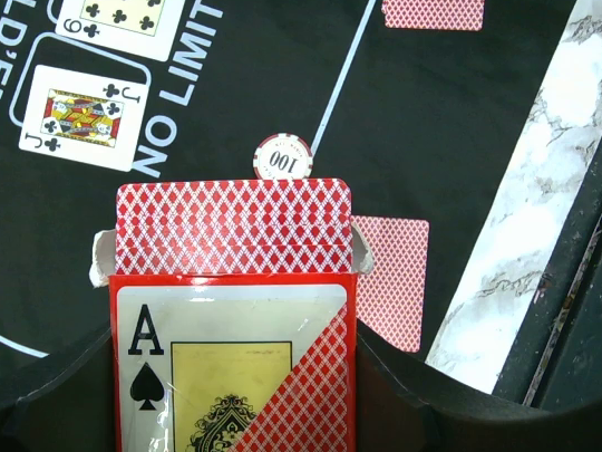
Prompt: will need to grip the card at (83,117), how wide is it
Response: Approximately 62 millimetres.

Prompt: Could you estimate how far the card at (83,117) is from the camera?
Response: Approximately 312 millimetres.

